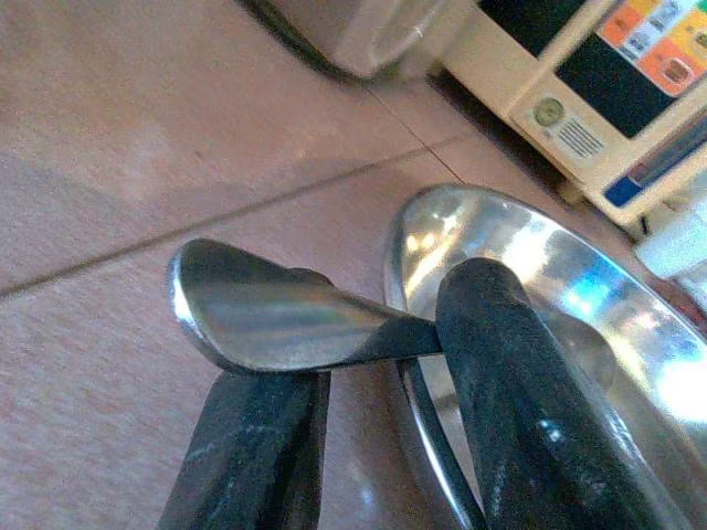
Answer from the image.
estimated 3D distance, pixel (389, 277) to pixel (295, 275) (m):
0.060
distance pixel (168, 205) to pixel (296, 405) (m):
0.093
pixel (292, 138) observed depth (m):
0.190
pixel (295, 275) observed depth (m):
0.079
pixel (402, 60) z-depth (m):
0.242
pixel (168, 205) camera range (m):
0.132
pixel (481, 154) depth estimate (m):
0.311
larger camera distance pixel (296, 405) or pixel (389, 277):
pixel (389, 277)
